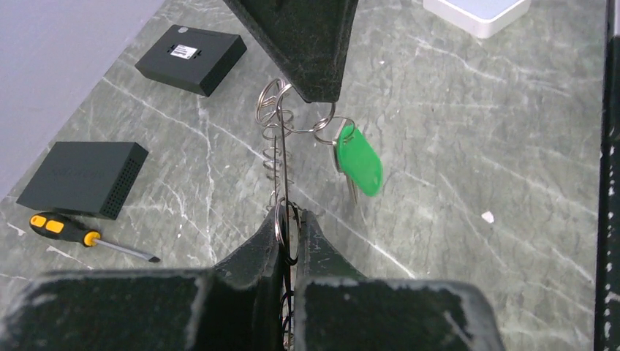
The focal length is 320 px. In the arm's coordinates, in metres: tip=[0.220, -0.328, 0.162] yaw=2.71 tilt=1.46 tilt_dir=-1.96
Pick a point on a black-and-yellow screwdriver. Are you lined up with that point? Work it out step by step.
Black-and-yellow screwdriver: pixel (53, 226)
Going straight down, the gripper lands at: (353, 286)
Error right in the image ≈ -0.351 m
Error up in the image ≈ 0.081 m
Image right, in the arm's axes = (cos(yaw), sin(yaw)) = (cos(2.71), sin(2.71)) = (-0.908, 0.418)
Image up, in the arm's axes = (-sin(yaw), cos(yaw)) = (-0.418, -0.908)
Move = error right × image right + error up × image up = -0.351 × (-0.908, 0.418) + 0.081 × (-0.418, -0.908) = (0.285, -0.220) m
Target = tip + move = (0.220, -0.328) + (0.285, -0.220) = (0.505, -0.548) m
Length of the move = √(0.285² + (-0.220)²) = 0.360 m
Lined up (within 0.02 m)? 0.360 ≥ 0.02, so no
